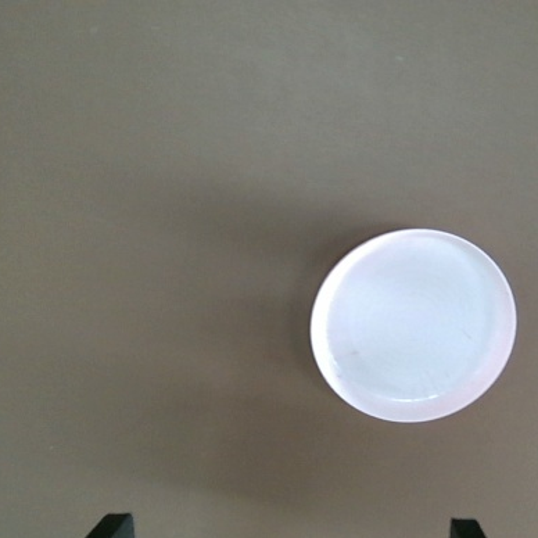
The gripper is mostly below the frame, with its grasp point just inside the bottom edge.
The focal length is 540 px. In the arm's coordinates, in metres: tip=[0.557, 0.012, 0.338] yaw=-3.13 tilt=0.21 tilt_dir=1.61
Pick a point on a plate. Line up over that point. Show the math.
Plate: at (413, 319)
Going straight down, the gripper lands at: (313, 281)
Offset right in the image ~ 0.093 m
Offset up in the image ~ -0.038 m
Image right, in the arm's axes = (cos(yaw), sin(yaw)) = (cos(-3.13), sin(-3.13)) = (-1.000, -0.012)
Image up, in the arm's axes = (-sin(yaw), cos(yaw)) = (0.012, -1.000)
Move = offset right * image right + offset up * image up = 0.093 * (-1.000, -0.012) + (-0.038) * (0.012, -1.000) = (-0.093, 0.037) m
Goal = tip + move = (0.557, 0.012) + (-0.093, 0.037) = (0.464, 0.049) m
Distance to move = sqrt((-0.093)**2 + 0.037**2) = 0.100 m
Lined up before moving (within 0.02 m)? 0.100 >= 0.02, so no
